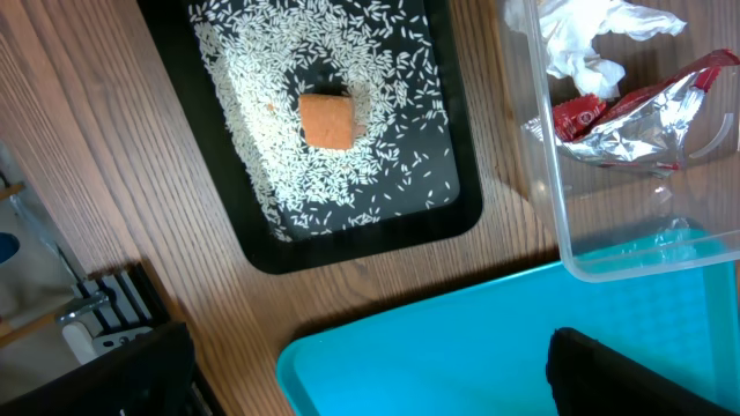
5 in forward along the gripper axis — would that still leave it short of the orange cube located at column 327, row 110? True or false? true
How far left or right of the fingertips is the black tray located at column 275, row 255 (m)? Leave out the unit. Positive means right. -0.080
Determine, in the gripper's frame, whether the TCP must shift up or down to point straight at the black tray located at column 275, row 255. down
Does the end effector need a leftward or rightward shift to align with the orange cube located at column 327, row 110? left
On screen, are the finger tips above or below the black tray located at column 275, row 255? below
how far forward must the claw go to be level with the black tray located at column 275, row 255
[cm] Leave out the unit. 19.6
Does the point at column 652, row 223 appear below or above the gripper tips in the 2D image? above
